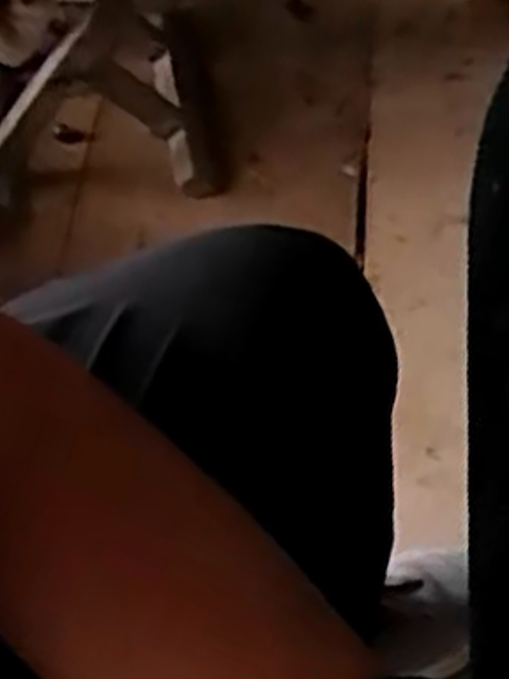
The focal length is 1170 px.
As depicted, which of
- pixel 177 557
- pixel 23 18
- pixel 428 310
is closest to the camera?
pixel 177 557

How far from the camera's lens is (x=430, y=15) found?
1393 mm

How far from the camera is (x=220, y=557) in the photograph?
0.379m

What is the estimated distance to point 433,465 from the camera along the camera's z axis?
104.0 cm

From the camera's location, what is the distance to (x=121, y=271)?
22.04 inches

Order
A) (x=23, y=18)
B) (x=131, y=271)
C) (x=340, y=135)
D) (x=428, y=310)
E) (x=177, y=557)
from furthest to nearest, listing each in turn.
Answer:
1. (x=340, y=135)
2. (x=428, y=310)
3. (x=23, y=18)
4. (x=131, y=271)
5. (x=177, y=557)

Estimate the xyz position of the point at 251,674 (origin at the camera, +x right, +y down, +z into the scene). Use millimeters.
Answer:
(-1, 102, 353)

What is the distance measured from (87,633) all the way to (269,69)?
1084 mm

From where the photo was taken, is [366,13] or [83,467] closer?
[83,467]

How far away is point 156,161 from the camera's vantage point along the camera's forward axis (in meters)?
1.293

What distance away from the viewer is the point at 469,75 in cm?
130.8

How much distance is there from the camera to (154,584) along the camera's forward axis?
371 millimetres

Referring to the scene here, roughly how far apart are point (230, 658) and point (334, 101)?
1.037 meters

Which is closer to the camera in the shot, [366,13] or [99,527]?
[99,527]

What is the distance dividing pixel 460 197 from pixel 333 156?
5.95 inches

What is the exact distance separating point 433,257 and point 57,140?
0.440 metres

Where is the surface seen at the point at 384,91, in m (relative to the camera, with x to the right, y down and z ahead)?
(0.153, -0.290, 1.392)

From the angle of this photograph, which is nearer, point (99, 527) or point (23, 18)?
point (99, 527)

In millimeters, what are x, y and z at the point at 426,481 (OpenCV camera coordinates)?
(153, 126, 1030)

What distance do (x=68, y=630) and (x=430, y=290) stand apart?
83.1 cm

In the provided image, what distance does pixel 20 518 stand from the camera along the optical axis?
38.3cm

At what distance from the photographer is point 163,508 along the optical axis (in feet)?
1.268

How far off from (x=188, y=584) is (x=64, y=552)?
1.60 inches
